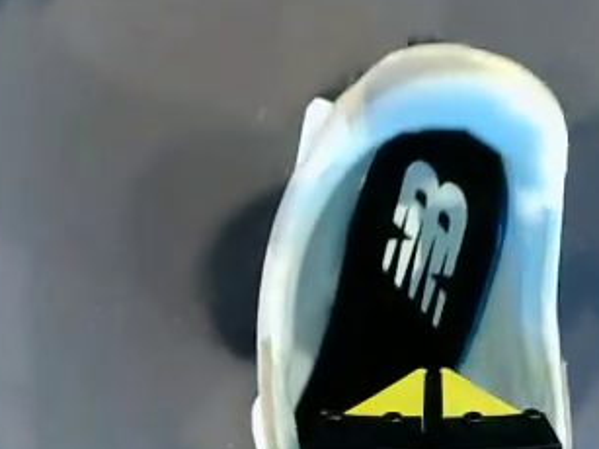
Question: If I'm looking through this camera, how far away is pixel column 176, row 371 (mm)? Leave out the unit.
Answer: 209

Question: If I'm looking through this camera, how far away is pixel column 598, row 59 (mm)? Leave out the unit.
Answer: 167

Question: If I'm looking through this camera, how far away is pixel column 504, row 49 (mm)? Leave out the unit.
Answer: 173

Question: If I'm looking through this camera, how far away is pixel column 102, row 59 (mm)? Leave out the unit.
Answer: 196

